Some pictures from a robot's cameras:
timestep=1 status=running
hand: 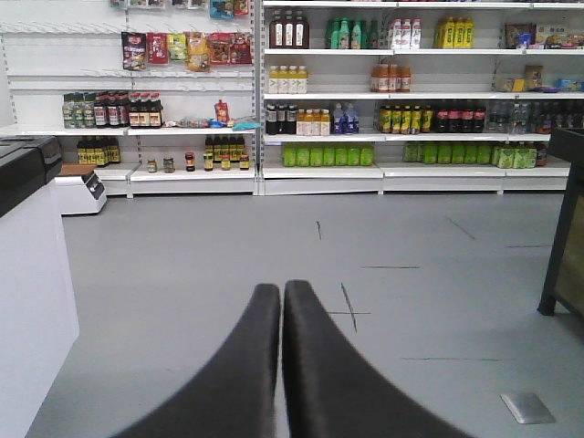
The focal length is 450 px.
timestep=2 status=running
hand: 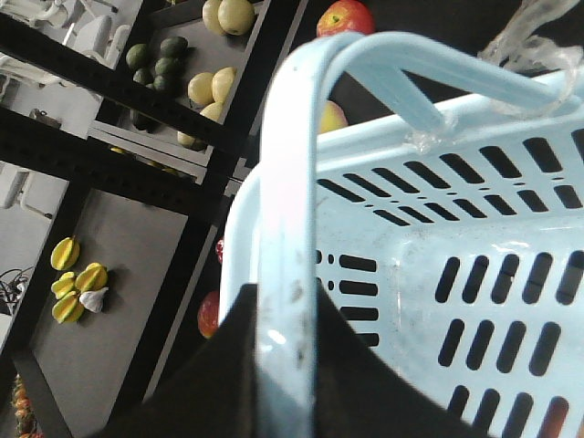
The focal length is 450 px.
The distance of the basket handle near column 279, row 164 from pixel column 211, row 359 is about 0.04m.
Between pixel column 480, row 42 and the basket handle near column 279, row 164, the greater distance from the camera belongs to pixel column 480, row 42.
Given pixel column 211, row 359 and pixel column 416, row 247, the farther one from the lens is pixel column 416, row 247.
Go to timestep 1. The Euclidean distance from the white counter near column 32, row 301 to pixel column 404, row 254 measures 1.83m.
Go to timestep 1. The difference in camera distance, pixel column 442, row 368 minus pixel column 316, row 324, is 1.40m.
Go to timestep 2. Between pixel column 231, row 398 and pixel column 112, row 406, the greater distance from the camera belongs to pixel column 112, row 406.
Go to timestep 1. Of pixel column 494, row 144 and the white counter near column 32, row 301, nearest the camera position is the white counter near column 32, row 301.
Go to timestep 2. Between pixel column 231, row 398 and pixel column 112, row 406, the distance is 0.94m.
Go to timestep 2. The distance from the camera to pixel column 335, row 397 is 0.07m.
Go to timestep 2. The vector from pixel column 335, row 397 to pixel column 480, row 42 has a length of 0.65m.
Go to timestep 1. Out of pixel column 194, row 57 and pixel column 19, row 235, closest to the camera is pixel column 19, row 235.
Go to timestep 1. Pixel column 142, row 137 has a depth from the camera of 3.44m.
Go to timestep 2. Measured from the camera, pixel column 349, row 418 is 0.07m away.
